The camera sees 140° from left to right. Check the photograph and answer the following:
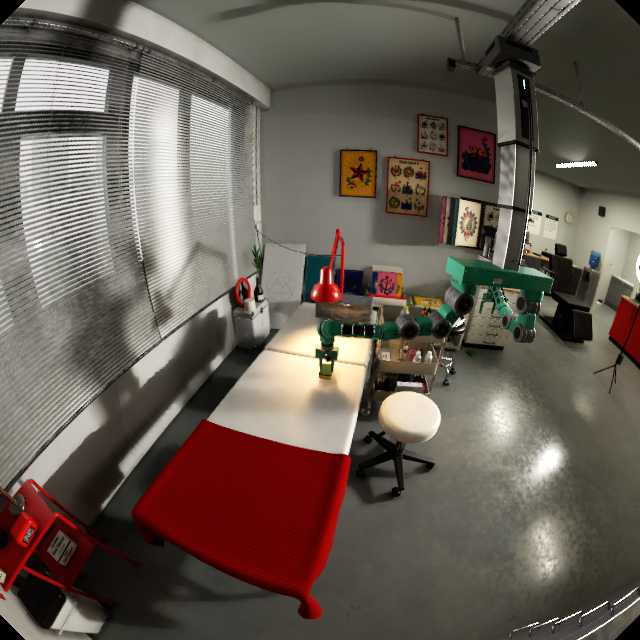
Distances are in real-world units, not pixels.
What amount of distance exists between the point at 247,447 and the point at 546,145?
16.644ft

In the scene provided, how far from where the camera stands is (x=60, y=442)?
746 millimetres

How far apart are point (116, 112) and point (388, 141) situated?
2.429 m

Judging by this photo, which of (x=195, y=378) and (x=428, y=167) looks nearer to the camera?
(x=195, y=378)

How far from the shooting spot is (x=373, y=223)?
2.660 m

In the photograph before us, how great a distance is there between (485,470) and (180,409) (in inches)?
90.07

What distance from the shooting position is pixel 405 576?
78.7 centimetres

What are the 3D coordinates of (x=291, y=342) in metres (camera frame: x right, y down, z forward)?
(-0.174, 0.138, 1.592)

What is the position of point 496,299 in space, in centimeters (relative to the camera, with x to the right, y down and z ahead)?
(115.7, -13.4, 144.7)

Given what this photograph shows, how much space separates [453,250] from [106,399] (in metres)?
3.309

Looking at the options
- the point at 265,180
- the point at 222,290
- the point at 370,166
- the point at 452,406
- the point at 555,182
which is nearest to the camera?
the point at 452,406

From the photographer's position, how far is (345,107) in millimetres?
2132

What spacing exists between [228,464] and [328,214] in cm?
258.1

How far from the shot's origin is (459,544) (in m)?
0.889

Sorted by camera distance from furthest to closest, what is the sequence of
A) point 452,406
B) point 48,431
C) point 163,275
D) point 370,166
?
point 370,166 > point 452,406 > point 163,275 > point 48,431

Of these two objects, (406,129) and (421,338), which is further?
(406,129)

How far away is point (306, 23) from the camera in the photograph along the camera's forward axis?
37.66 inches

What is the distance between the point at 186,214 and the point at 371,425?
2005 millimetres

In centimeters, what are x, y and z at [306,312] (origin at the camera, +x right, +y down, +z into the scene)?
(-10.2, -5.7, 198.0)

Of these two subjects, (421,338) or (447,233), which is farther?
(447,233)

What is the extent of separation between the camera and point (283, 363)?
4.581 feet

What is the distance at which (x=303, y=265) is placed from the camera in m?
2.925

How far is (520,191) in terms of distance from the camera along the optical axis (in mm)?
816
